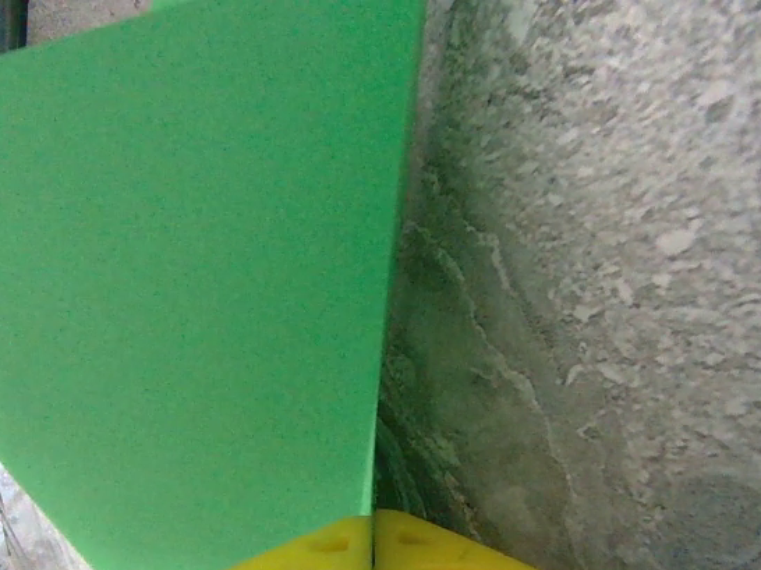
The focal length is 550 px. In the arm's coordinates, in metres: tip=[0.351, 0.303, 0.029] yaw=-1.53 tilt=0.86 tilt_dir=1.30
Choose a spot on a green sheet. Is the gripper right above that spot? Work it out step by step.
Green sheet: at (170, 279)
Spot straight below the gripper: (416, 517)
Error right in the image ≈ -0.028 m
Error up in the image ≈ 0.045 m
Image right, in the arm's axes = (cos(yaw), sin(yaw)) = (cos(-1.53), sin(-1.53)) = (0.041, -0.999)
Image up, in the arm's axes = (-sin(yaw), cos(yaw)) = (0.999, 0.041)
Move = error right × image right + error up × image up = -0.028 × (0.041, -0.999) + 0.045 × (0.999, 0.041) = (0.044, 0.030) m
Goal = tip + move = (0.351, 0.303) + (0.044, 0.030) = (0.395, 0.333) m
Length of the move = √(0.044² + 0.030²) = 0.053 m
Lined up (within 0.02 m)? 0.053 ≥ 0.02, so no
